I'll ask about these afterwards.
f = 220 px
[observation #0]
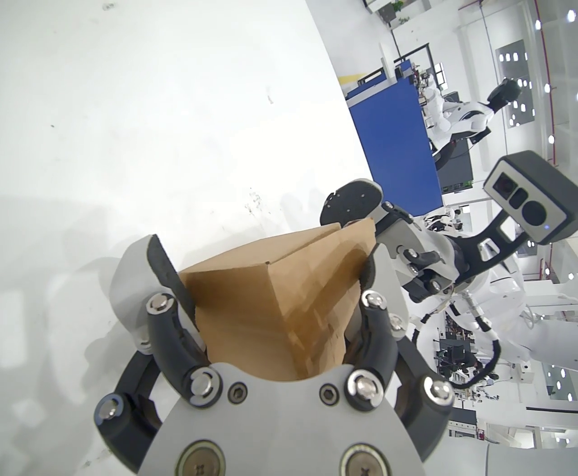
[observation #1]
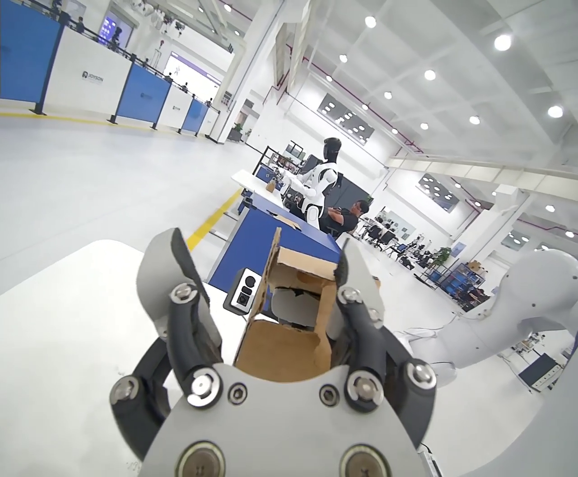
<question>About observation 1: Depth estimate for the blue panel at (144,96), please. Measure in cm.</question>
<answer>The blue panel at (144,96) sits about 383.2 centimetres away.</answer>
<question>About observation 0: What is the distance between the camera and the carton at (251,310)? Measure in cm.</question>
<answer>9.4 centimetres or so.</answer>
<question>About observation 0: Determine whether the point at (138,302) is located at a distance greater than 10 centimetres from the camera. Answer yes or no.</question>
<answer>no</answer>
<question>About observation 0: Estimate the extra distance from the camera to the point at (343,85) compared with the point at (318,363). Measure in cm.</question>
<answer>258.7 centimetres, approximately.</answer>
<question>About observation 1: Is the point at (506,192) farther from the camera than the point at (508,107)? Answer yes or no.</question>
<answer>yes</answer>
